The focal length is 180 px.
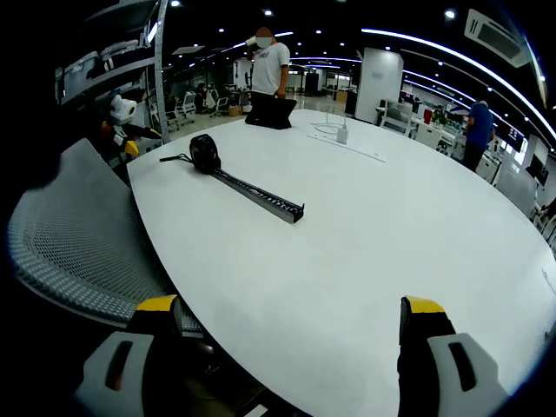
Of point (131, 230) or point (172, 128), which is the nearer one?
point (131, 230)

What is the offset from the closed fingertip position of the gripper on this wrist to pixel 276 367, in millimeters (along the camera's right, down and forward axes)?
(-12, 85, 6)

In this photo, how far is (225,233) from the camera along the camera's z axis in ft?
0.86

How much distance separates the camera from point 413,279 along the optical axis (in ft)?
0.67

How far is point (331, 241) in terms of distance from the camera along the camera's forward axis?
0.26 m

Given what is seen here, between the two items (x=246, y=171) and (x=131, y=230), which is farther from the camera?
(x=246, y=171)

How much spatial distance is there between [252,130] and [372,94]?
5.80 m

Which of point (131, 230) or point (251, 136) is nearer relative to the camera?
point (131, 230)

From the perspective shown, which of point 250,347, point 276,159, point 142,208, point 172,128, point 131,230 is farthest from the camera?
point 172,128

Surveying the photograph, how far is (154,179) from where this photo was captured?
1.292ft

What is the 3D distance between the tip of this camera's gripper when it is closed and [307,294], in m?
0.08

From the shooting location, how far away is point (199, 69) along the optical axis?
4092mm

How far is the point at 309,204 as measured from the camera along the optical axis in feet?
1.05

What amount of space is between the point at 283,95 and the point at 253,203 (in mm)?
1778

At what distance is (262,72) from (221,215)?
6.328 feet

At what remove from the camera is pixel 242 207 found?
0.31 metres

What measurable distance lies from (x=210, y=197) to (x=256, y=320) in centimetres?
24.2

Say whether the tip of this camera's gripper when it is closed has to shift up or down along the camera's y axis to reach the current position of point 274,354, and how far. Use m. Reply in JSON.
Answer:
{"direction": "down", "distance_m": 0.076}

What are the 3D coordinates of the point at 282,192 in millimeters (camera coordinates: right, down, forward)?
(-5, -40, 346)

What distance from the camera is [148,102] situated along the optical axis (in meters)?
1.07

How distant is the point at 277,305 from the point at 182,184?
0.33 metres

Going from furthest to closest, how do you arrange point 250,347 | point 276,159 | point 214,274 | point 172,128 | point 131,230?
point 172,128 → point 276,159 → point 131,230 → point 214,274 → point 250,347

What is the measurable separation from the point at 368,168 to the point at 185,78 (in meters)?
6.32

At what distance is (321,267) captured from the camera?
8.83 inches

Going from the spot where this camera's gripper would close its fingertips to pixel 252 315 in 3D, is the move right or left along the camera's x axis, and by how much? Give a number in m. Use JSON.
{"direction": "left", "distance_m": 0.039}

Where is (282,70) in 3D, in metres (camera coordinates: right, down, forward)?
(-0.025, -1.467, 1.481)

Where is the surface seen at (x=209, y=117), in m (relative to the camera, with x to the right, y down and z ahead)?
(-2.093, -2.663, 4.323)
